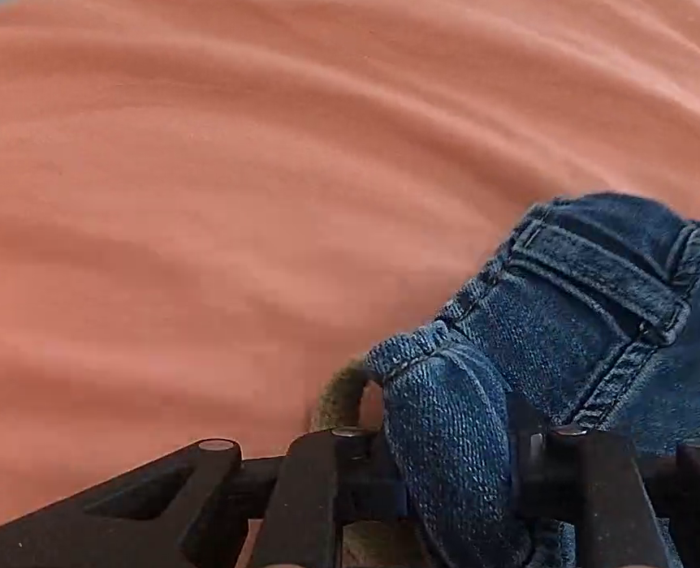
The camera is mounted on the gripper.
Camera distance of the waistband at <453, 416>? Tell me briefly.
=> 11.4cm, roughly.
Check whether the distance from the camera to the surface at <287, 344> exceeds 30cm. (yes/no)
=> No.
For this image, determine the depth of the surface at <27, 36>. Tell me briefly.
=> Somewhere near 23.2cm.
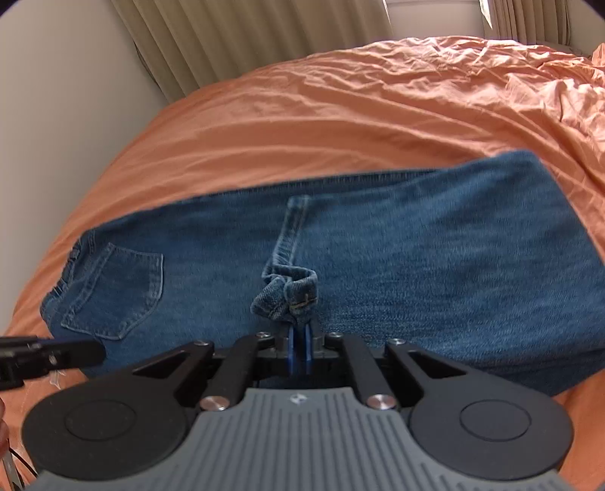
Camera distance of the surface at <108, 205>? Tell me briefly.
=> 45.4cm, roughly.
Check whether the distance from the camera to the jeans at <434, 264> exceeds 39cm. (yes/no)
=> No.
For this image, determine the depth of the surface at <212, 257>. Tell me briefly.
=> Somewhere near 27.6cm.
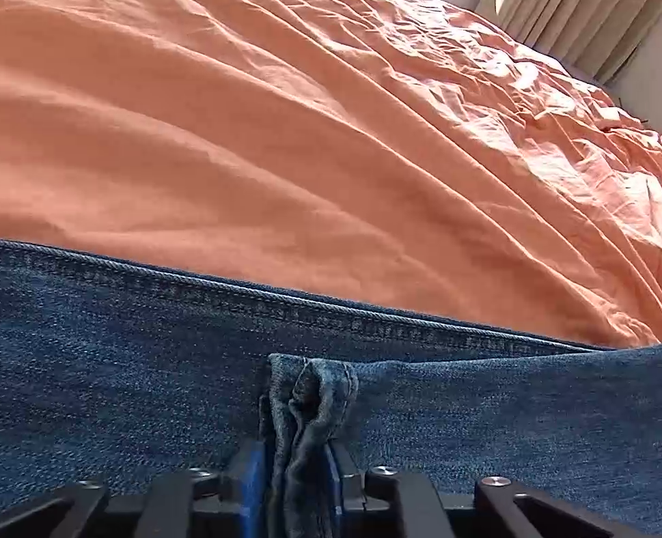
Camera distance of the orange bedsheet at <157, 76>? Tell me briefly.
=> 27.1cm, roughly.
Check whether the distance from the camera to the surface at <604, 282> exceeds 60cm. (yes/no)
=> No.
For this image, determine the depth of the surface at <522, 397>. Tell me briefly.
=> Somewhere near 21.0cm.
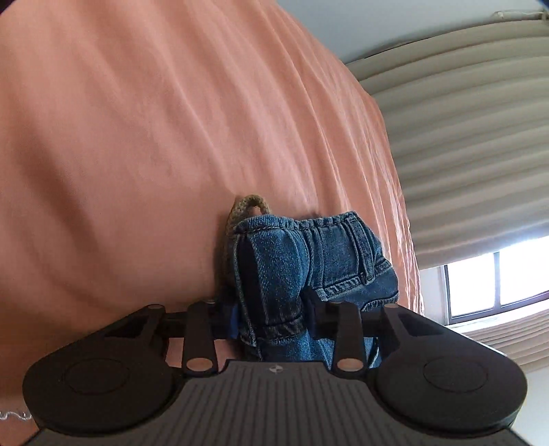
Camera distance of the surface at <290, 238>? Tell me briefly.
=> 12.5cm, roughly.
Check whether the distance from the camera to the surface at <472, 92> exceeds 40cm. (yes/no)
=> Yes.
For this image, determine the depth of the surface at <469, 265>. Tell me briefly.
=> Somewhere near 144.7cm.
